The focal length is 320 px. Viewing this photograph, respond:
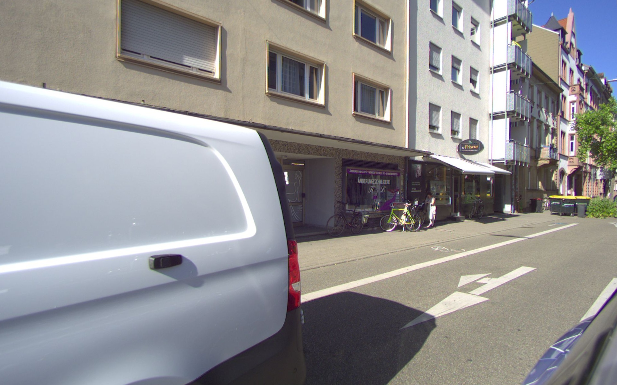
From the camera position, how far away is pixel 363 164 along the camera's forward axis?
39.1 feet

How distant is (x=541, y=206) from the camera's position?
2389 cm

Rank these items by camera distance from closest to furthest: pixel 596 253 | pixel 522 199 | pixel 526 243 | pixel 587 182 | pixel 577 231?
pixel 596 253, pixel 526 243, pixel 577 231, pixel 522 199, pixel 587 182

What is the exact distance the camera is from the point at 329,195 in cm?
1106

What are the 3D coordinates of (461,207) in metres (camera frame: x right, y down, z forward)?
(8.47, 0.95, 17.16)

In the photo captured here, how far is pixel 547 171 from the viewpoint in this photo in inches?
1084

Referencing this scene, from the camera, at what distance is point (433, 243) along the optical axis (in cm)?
966

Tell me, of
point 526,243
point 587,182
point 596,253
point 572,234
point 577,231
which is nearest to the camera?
point 596,253

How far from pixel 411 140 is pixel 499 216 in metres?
9.25

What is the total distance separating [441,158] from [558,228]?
18.3ft

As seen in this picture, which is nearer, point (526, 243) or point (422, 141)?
point (526, 243)

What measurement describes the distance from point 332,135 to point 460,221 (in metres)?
9.07

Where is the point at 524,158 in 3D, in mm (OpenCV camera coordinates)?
(13420, -1775, 19473)

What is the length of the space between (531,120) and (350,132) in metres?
20.8

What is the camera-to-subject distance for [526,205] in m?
24.2

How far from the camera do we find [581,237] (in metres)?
10.8

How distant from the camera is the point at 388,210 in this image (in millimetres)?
12681

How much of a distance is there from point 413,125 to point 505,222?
7196mm

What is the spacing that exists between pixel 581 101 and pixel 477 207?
26237 millimetres

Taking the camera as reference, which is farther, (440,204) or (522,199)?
(522,199)

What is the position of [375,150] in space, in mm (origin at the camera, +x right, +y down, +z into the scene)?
(2720, -1407, 12202)

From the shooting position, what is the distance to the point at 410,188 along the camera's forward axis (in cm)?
1376
